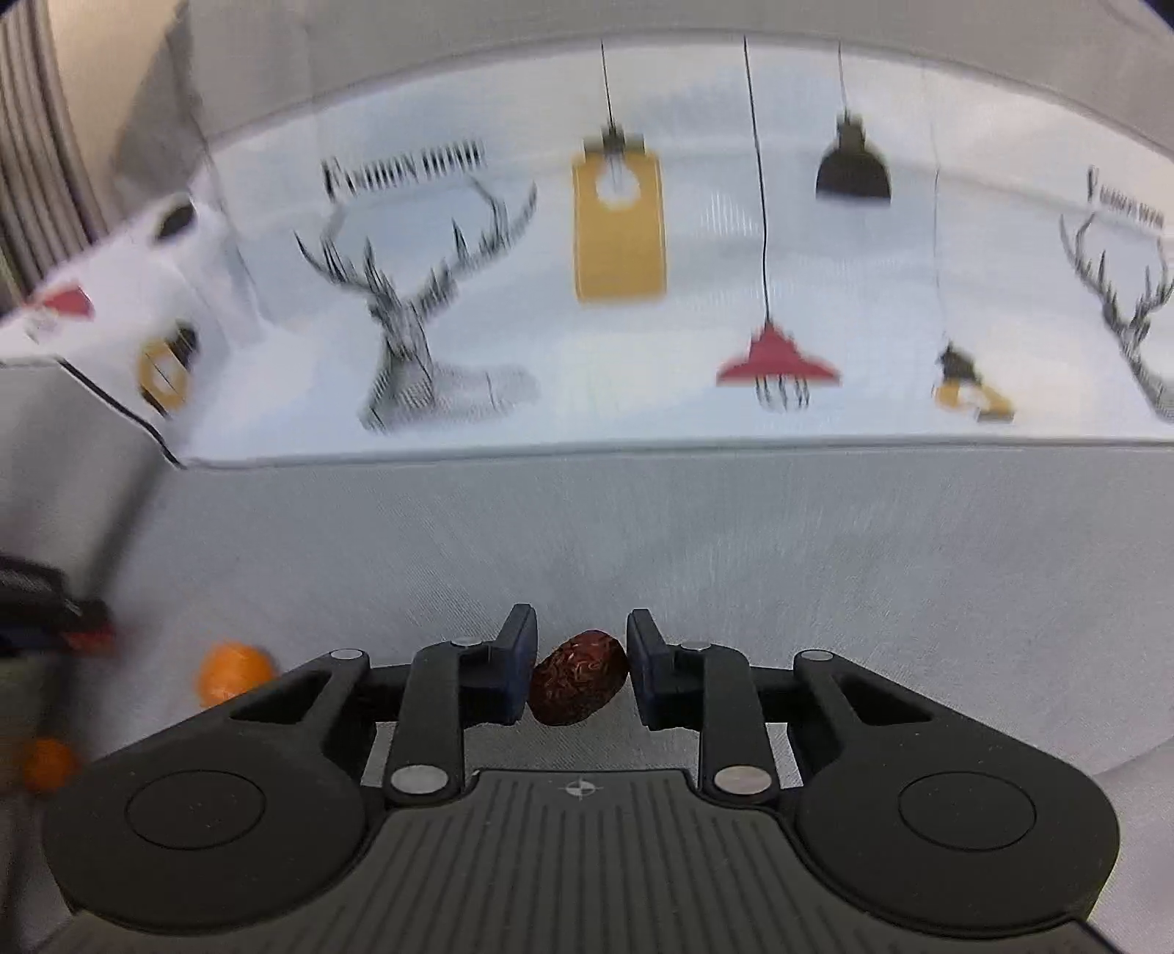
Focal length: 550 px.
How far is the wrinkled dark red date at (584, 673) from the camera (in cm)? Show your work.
Actual size ≈ 2.9 cm
Endpoints: (532, 714), (621, 645)
Size in pixels = √((621 − 532)² + (714 − 645)²) = 113 px
Depth = focal length × actual size ÷ size in pixels = 550 × 2.9 ÷ 113 = 14.1 cm
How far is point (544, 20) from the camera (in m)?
0.274
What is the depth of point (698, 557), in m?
0.248
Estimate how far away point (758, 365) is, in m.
0.336
